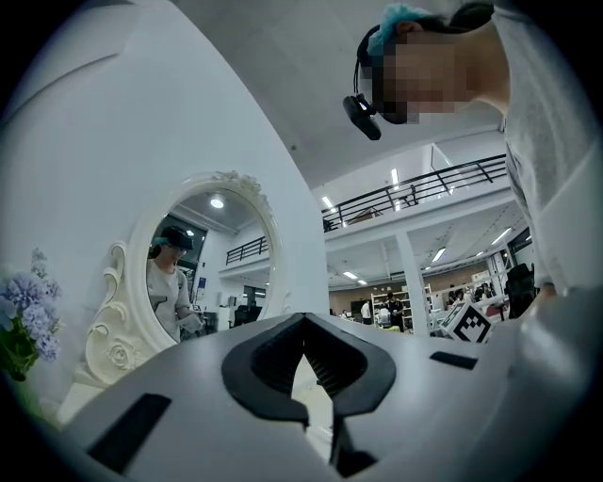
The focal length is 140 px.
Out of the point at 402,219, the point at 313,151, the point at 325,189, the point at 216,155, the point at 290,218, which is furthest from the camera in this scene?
the point at 325,189

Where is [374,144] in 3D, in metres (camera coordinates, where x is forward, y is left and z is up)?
(3.378, -2.106, 2.822)

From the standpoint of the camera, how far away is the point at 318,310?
871 millimetres

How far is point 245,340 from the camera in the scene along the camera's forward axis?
6.7cm

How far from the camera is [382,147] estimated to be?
3.391 metres

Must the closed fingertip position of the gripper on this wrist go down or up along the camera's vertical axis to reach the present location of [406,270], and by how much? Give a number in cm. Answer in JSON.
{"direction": "down", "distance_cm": 49.9}

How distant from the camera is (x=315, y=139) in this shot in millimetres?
3537

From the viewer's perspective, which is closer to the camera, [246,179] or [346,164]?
[246,179]

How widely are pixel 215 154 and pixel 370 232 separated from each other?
310.2cm

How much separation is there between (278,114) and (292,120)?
1.345 feet

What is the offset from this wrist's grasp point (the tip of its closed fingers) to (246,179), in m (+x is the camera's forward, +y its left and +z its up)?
(0.426, 0.235, 0.311)

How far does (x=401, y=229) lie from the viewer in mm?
2582

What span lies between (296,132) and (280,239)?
4.110m

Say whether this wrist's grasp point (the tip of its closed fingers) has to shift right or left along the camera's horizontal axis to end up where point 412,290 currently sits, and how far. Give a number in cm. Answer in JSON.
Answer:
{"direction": "right", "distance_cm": 202.7}

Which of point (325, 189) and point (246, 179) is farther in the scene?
point (325, 189)

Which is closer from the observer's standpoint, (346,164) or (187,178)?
(187,178)

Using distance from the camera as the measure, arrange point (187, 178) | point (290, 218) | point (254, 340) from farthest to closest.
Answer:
point (290, 218)
point (187, 178)
point (254, 340)

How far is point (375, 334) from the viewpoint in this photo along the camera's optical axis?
0.231ft

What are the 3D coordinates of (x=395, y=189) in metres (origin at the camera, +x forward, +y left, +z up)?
(3.332, -2.541, 1.419)

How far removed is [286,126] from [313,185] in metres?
2.072

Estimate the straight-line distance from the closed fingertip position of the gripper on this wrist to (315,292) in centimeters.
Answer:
82.8

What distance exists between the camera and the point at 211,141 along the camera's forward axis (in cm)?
44.7

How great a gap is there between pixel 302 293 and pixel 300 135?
14.052 ft

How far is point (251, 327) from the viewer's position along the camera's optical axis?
0.083 m

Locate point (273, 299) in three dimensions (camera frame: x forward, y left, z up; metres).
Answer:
(0.550, 0.114, -0.238)

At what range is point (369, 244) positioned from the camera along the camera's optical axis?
120.05 inches

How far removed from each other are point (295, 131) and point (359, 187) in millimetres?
2704
